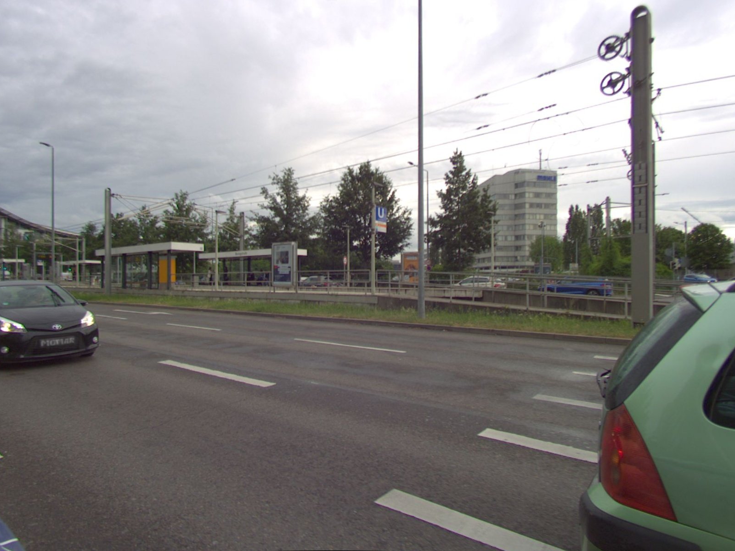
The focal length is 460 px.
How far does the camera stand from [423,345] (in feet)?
31.8

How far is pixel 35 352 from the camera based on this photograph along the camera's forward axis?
7576 mm

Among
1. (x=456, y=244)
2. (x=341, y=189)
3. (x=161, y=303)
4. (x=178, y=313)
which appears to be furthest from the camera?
(x=341, y=189)

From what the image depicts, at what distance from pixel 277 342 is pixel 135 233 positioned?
72.2 metres

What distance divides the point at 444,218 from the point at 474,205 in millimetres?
3042

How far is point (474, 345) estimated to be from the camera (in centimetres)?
965

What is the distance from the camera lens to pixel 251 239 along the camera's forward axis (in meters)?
60.1

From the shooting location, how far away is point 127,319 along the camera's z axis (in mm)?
16326

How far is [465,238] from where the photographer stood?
40358 mm

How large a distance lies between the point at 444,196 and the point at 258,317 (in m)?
28.1

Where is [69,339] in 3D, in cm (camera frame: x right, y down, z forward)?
(-535, 111, 788)

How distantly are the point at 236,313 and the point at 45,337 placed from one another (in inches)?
391

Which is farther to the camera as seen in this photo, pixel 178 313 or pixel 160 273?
pixel 160 273

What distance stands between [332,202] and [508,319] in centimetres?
3677

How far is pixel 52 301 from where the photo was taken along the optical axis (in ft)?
27.7

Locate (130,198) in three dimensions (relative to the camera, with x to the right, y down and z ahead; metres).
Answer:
(-16.14, -5.13, 30.14)

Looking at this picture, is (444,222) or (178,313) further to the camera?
(444,222)

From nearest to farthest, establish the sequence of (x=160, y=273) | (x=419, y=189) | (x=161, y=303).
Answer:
(x=419, y=189)
(x=161, y=303)
(x=160, y=273)

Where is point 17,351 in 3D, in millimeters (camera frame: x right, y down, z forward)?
(-5876, 1247, 7309)

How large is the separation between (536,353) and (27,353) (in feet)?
29.5

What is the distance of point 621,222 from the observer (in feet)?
185

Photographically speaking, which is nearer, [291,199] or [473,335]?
[473,335]

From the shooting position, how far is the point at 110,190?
2934 cm
